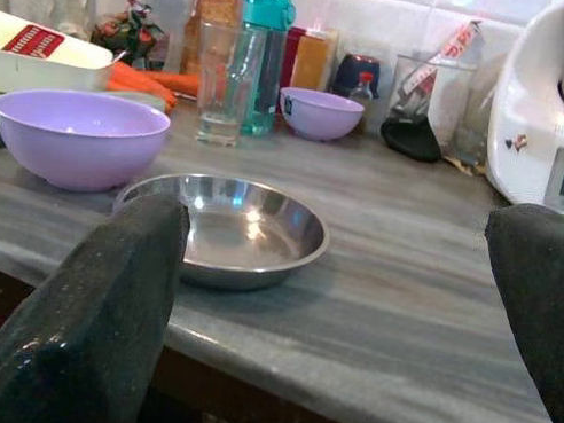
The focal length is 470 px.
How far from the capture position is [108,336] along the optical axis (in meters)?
0.07

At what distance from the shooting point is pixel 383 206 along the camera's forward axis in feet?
1.71

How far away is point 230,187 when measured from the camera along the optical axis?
0.41 metres

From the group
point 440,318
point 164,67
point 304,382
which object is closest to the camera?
point 304,382

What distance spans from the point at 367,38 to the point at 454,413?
746 millimetres

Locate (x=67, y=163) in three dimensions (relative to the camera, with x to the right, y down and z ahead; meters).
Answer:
(-0.169, -0.038, 0.368)

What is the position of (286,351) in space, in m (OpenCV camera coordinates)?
(0.003, 0.079, 0.270)

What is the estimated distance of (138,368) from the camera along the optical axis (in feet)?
0.25

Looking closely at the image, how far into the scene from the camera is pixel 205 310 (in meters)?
0.29

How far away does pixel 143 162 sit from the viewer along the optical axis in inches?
15.70

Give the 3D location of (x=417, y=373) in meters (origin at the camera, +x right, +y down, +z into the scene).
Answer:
(0.079, 0.094, 0.274)

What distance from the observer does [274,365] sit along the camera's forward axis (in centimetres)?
25.9

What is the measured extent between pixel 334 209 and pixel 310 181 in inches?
3.19

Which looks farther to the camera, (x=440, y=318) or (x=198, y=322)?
(x=440, y=318)

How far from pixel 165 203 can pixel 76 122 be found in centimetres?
41.7

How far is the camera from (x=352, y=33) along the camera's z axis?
0.89 m

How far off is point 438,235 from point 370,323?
0.20m

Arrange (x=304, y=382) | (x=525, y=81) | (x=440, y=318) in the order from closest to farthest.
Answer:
(x=304, y=382)
(x=440, y=318)
(x=525, y=81)

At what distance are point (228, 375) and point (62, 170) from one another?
0.720 ft

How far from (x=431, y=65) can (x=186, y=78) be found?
43.5 cm

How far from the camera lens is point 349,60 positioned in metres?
0.82

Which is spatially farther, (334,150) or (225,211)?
(334,150)

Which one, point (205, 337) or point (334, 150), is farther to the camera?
point (334, 150)
